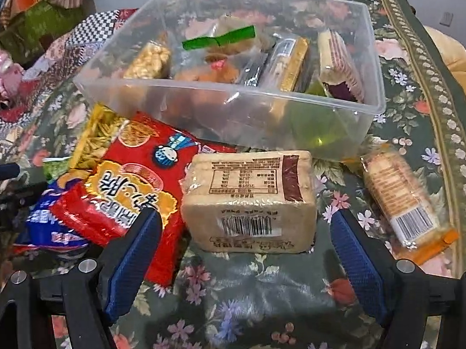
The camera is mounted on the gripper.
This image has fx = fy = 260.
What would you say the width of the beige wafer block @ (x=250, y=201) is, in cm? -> ~6.8 cm
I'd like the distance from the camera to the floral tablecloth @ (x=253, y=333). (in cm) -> ~12.5 cm
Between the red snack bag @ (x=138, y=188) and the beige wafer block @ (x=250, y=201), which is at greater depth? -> the red snack bag
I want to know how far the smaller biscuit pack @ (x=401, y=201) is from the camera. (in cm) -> ~14.5 cm
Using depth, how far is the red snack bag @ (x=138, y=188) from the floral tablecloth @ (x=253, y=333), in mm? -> ~115 mm
